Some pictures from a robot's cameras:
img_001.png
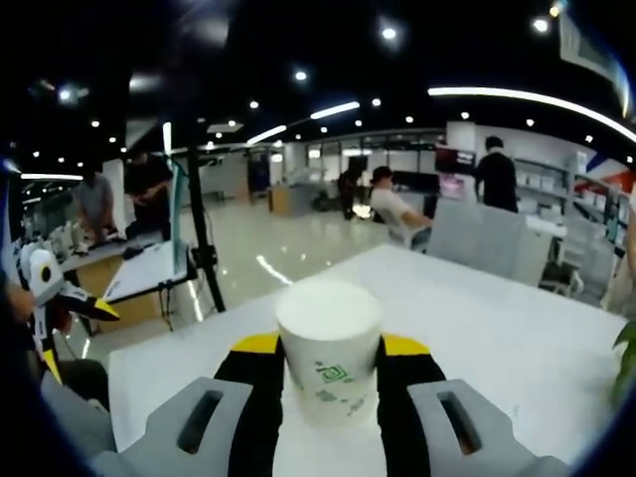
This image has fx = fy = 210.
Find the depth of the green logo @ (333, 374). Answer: 0.08 m
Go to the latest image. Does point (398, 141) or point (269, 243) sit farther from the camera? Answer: point (398, 141)
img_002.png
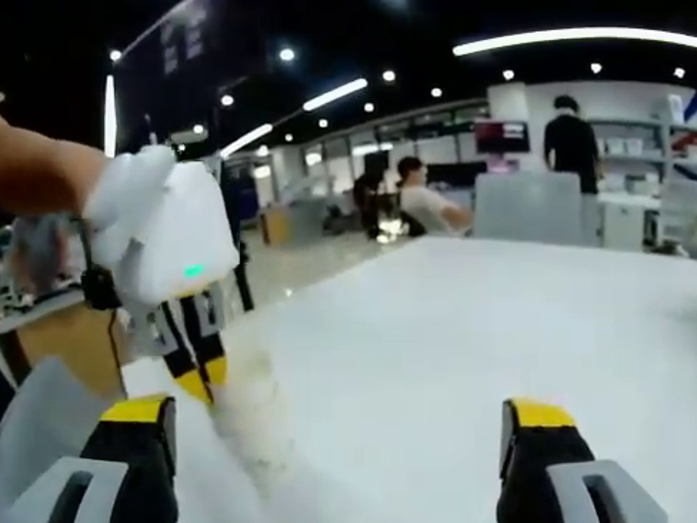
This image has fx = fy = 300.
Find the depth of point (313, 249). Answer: 5.22 m
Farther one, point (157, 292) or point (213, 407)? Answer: point (213, 407)
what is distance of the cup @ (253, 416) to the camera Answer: 0.22 m
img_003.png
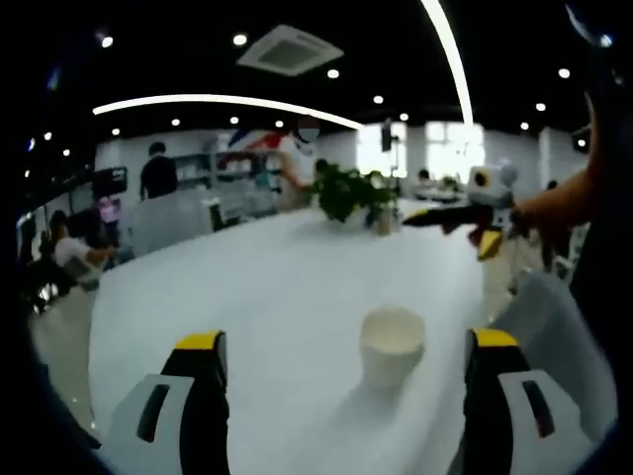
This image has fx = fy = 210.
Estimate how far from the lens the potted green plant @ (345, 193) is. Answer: 0.81 m
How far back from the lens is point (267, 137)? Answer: 5.39 m
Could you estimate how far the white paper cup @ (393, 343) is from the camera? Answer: 0.19 m
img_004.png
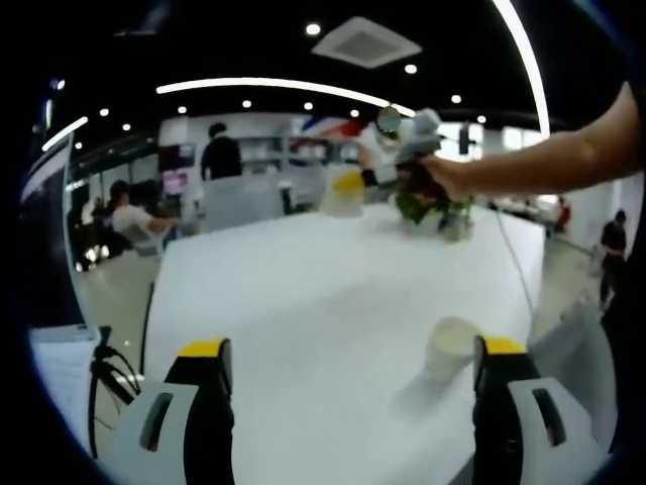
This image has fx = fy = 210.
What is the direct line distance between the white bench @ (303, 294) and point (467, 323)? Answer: 0.37 m
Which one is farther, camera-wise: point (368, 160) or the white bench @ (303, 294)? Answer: point (368, 160)
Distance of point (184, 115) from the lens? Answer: 3.10 m
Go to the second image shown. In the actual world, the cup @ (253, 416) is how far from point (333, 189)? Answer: 5.68 m
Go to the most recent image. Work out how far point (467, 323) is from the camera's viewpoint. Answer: 0.24 m
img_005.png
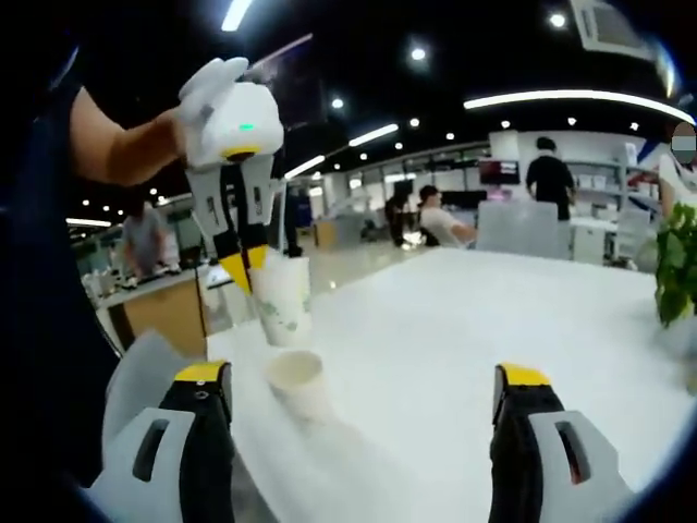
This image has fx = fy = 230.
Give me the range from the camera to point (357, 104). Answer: 3.34 m
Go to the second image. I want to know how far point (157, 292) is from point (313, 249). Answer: 5.13 m
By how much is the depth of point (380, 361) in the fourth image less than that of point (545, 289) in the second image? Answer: 0.27 m
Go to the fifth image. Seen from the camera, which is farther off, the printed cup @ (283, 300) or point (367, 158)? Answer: point (367, 158)
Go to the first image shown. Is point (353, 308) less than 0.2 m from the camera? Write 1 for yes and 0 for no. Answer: 1
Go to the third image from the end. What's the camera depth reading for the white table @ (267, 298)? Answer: 0.45 m
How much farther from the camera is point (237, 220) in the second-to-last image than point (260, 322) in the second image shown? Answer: 0.39 m
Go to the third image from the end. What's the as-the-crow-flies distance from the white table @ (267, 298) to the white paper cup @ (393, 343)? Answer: 0.34 m
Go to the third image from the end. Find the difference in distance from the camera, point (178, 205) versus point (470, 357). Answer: 0.78 m
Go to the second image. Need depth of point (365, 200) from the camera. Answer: 5.27 m
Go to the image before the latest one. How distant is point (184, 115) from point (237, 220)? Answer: 4.61 m
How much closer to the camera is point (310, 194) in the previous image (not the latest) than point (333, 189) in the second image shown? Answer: 2.69 m
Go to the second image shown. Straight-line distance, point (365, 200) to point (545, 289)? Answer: 4.83 m
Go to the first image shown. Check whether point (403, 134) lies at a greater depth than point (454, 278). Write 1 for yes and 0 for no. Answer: 1
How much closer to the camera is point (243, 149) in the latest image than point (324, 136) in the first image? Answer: 5.40 m
